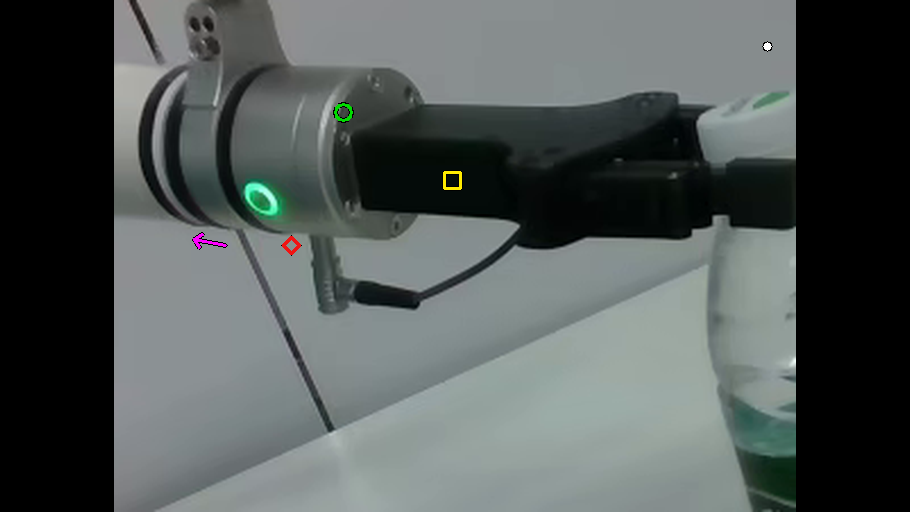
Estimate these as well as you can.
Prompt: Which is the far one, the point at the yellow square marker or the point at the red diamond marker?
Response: the point at the red diamond marker

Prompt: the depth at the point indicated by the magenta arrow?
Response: 83.8 centimetres

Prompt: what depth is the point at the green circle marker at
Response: 41.8 centimetres

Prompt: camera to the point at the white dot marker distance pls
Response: 87.3 centimetres

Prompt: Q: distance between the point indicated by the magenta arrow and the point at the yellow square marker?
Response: 46.8 centimetres

